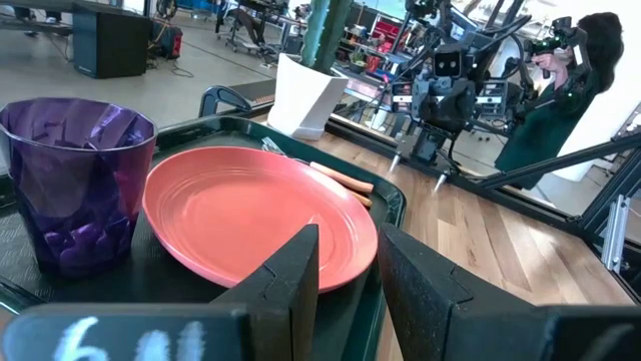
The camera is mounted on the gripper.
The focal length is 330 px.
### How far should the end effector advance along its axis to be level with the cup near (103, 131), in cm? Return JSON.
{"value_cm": 15.7}

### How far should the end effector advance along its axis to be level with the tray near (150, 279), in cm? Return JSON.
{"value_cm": 12.5}

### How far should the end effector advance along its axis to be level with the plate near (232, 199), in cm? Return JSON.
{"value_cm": 26.2}

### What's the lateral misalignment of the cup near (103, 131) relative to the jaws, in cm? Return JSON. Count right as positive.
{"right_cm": -18.5}

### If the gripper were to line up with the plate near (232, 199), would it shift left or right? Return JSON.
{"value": "left"}

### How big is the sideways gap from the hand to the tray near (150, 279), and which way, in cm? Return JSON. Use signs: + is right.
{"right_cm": -15.2}

